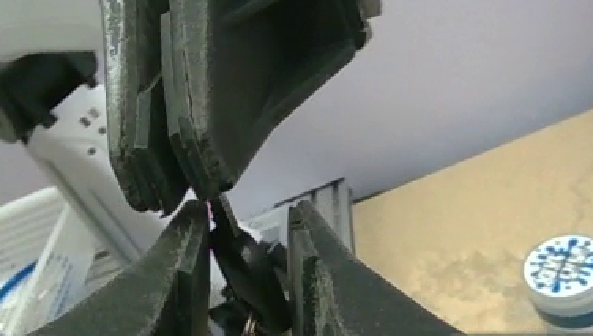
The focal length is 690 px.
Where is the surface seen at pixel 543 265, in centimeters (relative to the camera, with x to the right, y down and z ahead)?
(18.0, 7.2, 51.7)

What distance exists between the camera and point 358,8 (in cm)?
18.1

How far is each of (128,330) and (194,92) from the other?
0.054 meters

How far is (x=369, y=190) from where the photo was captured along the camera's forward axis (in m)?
0.863

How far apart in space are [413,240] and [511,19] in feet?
0.838

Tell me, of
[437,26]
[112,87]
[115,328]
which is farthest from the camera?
[437,26]

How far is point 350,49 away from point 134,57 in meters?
0.068

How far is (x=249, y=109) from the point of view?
0.141 metres

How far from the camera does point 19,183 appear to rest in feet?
3.389

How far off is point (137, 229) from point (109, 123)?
771 millimetres

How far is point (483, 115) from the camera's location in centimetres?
79.7

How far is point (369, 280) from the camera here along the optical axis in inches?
3.94

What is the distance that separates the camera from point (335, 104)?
800 mm

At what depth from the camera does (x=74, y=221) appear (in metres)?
0.891

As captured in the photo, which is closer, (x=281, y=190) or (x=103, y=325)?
(x=103, y=325)

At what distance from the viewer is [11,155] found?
101.3cm

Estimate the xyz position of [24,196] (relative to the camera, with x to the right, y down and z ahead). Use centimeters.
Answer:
(-42.6, 4.5, 104.9)

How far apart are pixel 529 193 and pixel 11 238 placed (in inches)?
28.28

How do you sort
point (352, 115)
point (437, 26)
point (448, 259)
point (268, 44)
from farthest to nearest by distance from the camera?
point (352, 115) > point (437, 26) > point (448, 259) > point (268, 44)

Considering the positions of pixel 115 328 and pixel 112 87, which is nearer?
pixel 115 328

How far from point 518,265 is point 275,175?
33.5 cm

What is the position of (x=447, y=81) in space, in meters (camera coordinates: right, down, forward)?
(0.167, -0.097, 0.775)
